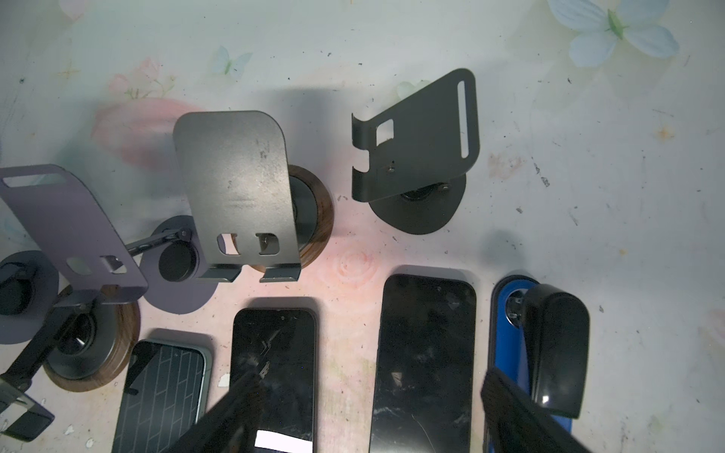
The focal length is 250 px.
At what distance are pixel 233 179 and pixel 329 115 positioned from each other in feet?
0.407

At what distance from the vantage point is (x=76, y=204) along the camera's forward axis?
0.148 metres

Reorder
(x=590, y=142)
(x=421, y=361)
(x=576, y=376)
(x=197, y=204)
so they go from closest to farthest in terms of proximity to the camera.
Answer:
(x=576, y=376) < (x=197, y=204) < (x=421, y=361) < (x=590, y=142)

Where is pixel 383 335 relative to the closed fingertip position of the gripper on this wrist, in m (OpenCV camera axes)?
(0.013, 0.022, 0.107)

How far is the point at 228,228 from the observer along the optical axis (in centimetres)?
17.3

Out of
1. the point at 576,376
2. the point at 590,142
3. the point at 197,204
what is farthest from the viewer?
the point at 590,142

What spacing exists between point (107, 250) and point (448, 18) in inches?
13.18

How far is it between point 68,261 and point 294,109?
203 millimetres

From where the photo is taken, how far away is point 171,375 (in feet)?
0.710

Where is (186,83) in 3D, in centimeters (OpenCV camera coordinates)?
(-19.3, -15.2, 27.1)

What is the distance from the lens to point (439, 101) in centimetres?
14.8

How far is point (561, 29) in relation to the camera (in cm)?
23.8

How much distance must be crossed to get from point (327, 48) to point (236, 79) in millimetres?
99

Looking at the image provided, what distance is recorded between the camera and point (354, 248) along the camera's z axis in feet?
0.732

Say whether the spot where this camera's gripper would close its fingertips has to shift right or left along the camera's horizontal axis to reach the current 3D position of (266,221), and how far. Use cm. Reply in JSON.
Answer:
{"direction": "left", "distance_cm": 6.7}

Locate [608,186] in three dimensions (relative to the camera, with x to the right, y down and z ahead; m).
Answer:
(0.198, -0.039, 0.210)

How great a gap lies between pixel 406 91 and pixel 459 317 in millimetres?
196

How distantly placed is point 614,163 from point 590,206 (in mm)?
42

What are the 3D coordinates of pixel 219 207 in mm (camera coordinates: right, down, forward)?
(-98, -18, 169)

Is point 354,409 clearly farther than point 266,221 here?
Yes

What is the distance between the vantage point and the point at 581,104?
224mm

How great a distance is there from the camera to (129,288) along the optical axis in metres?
0.175

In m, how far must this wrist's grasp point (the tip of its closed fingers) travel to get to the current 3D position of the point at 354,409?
0.133

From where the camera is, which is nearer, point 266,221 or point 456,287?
point 266,221

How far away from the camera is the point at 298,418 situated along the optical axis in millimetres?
199

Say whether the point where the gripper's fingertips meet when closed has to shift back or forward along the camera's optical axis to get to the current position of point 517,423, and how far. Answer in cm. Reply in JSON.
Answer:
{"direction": "back", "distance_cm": 2.4}
